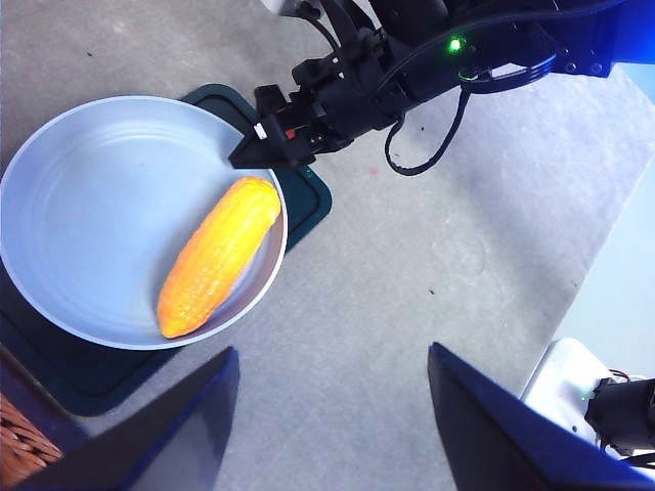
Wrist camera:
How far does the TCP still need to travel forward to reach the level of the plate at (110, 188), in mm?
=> Around 255 mm
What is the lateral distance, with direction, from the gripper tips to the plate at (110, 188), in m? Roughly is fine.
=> 0.18 m to the left
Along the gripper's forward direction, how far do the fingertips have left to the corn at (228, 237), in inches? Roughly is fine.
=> Around 8 in
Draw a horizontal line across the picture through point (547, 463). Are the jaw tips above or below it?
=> Above
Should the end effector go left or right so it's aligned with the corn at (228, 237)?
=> Left
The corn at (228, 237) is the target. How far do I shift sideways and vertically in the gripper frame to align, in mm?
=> 79 mm to the left and 42 mm down
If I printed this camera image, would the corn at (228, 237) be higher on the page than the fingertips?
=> Yes
